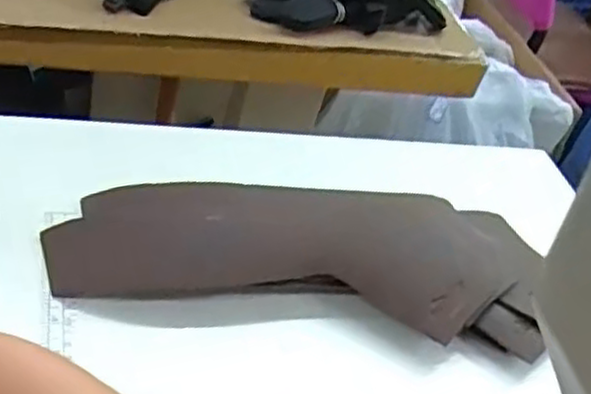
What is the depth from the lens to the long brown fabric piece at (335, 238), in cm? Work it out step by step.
Opposite edges: (46, 229), (532, 296)
Physical size parallel to the image plane ≈ 35.7 cm
Size in pixels = sqrt((532 - 46)^2 + (296 - 229)^2) = 491 px
Focal length ≈ 740 px
Depth = focal length * physical size / size in pixels = 740 * 35.7 / 491 = 53.8 cm
